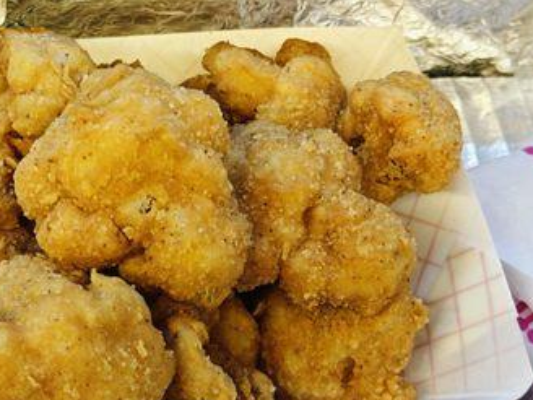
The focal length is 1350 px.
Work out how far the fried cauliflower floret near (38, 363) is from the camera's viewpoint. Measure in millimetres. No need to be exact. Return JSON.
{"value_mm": 241}
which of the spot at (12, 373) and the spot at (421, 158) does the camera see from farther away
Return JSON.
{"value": "spot at (421, 158)"}
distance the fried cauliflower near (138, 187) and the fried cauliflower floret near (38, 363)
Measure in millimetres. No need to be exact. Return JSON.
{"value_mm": 40}
